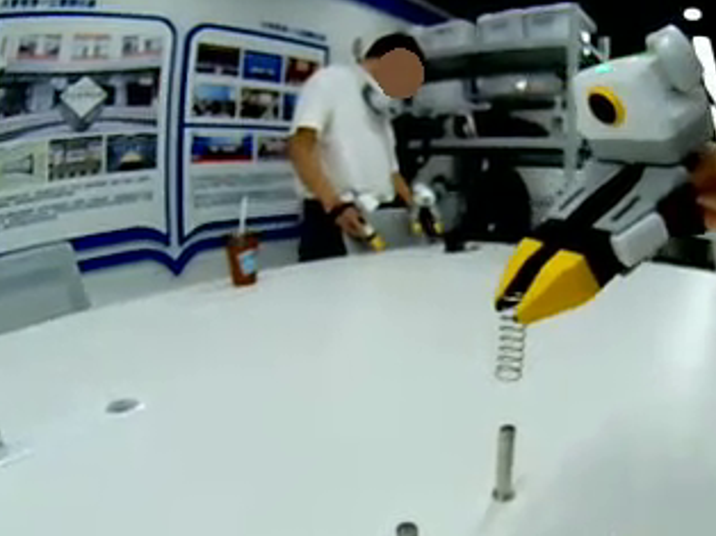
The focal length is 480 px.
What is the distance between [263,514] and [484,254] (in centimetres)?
142.1

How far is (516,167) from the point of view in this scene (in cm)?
266.8

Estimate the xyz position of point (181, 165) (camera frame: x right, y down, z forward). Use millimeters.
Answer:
(-906, -532, 2307)

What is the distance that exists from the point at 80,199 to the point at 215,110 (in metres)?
0.827

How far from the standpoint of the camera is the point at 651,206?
0.737 ft

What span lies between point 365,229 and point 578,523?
1.374 metres

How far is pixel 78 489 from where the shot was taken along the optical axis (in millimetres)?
331

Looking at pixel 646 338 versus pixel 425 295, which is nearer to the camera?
pixel 646 338

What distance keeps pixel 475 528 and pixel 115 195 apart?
2.241 metres

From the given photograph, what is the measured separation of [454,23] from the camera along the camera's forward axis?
2.539 meters

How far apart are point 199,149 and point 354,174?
1.141 m

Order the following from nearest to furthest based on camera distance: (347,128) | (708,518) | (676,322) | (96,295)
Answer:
1. (708,518)
2. (676,322)
3. (347,128)
4. (96,295)

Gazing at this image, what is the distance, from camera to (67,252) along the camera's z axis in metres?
1.070

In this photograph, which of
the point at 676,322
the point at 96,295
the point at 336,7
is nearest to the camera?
the point at 676,322

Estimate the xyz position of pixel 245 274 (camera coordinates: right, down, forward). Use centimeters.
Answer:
(-26.8, 1.1, 112.6)

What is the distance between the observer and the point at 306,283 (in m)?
1.137

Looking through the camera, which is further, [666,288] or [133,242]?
[133,242]

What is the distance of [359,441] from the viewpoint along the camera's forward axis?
409mm

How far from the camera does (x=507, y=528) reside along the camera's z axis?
0.276 meters

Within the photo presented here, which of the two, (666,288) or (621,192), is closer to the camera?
(621,192)

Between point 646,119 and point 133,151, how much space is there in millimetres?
2300

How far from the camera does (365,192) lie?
1.657 metres

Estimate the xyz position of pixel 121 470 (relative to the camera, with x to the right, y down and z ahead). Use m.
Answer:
(-0.215, 0.163, 0.361)
